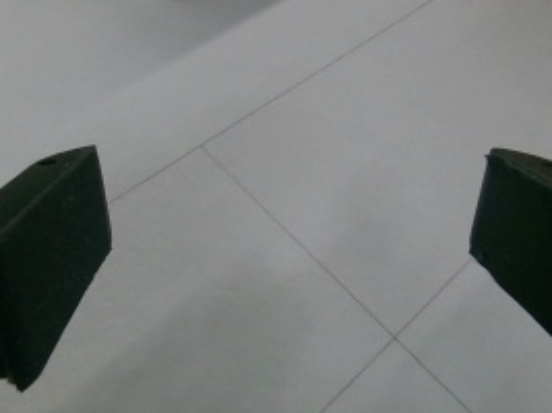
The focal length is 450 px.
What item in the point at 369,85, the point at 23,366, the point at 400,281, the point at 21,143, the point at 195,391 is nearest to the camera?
the point at 23,366

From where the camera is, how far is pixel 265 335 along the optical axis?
130 mm

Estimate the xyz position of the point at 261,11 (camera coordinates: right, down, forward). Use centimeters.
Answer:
(-0.7, -9.0, 20.7)

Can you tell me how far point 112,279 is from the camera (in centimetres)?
13.6

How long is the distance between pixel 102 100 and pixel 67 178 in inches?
4.11

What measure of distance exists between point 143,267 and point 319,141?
0.078m

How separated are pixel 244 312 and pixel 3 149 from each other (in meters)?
0.108

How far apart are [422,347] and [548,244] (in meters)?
0.064

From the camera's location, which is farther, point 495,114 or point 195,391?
point 495,114

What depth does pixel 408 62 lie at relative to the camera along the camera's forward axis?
19.5cm

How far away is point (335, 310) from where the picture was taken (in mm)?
135

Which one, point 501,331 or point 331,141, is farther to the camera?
point 331,141

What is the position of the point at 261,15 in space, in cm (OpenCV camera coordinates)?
(-0.7, -8.8, 20.6)

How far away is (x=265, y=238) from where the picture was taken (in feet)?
0.481

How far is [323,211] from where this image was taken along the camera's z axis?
0.153m

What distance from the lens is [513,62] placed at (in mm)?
198

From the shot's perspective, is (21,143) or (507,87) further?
(507,87)

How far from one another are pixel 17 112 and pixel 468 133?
174 mm

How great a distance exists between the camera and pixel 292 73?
0.615 feet

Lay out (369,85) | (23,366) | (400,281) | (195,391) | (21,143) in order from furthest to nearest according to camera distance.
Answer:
(369,85)
(21,143)
(400,281)
(195,391)
(23,366)

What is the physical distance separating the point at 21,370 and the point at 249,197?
0.096m

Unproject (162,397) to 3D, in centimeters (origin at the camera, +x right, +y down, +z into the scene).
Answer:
(-3.1, 5.2, 11.9)

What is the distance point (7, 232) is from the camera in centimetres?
6.5
